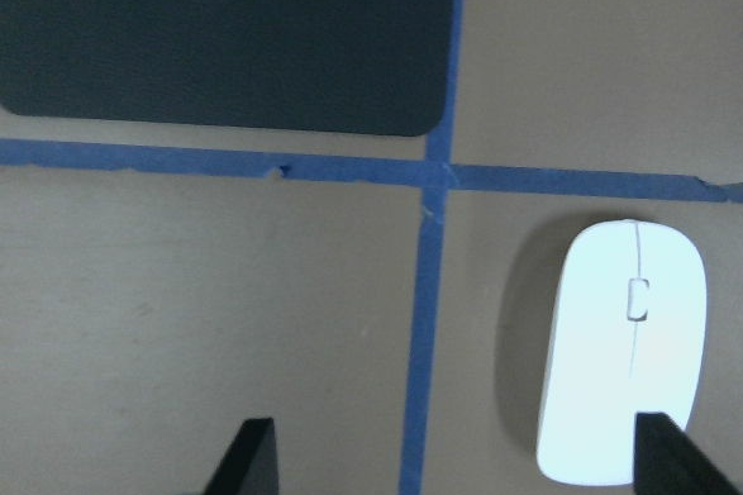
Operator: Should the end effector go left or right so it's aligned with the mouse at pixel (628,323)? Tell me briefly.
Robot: Relative to my fingers, the mouse at pixel (628,323) is on my right.
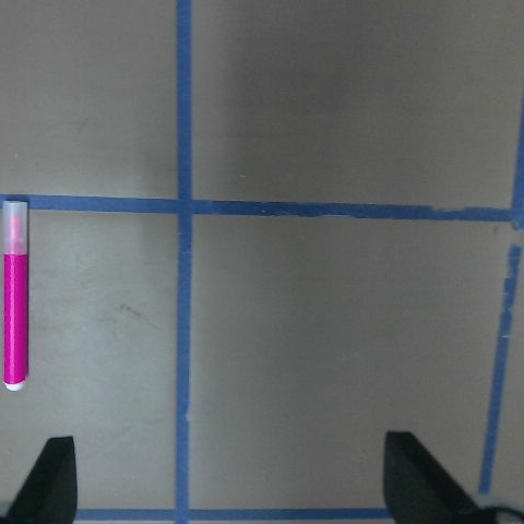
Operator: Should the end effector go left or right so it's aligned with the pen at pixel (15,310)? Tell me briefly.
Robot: Relative to my fingers, the pen at pixel (15,310) is on my left.
